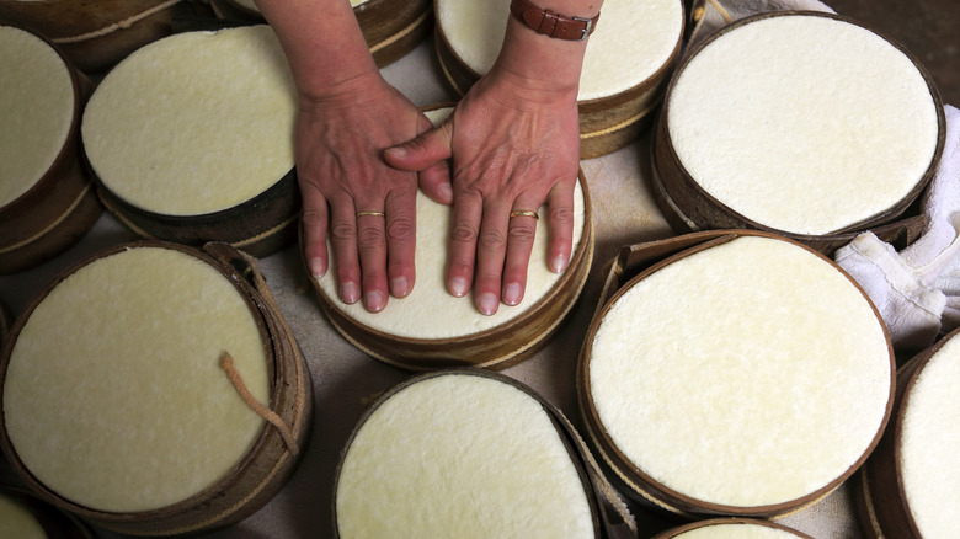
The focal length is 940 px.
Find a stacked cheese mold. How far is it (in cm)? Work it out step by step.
Position in the image: (737, 377)
Endpoints: (582, 404), (890, 350)
Apparent size = sqrt((890 - 582)**2 + (404 - 350)**2) = 313 px
Physical size ~ 23.3 cm
Depth = focal length * physical size / apparent size = 940 * 23.3 / 313 = 70.0 cm
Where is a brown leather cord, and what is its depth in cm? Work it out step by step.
Position in the image: (257, 405)
Endpoints: (220, 355), (298, 452)
Apparent size = sqrt((298 - 220)**2 + (452 - 355)**2) = 124 px
Physical size ~ 9.2 cm
Depth = focal length * physical size / apparent size = 940 * 9.2 / 124 = 69.7 cm
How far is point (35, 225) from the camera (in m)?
0.842
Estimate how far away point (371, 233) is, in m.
0.751
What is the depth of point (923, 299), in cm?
76.8
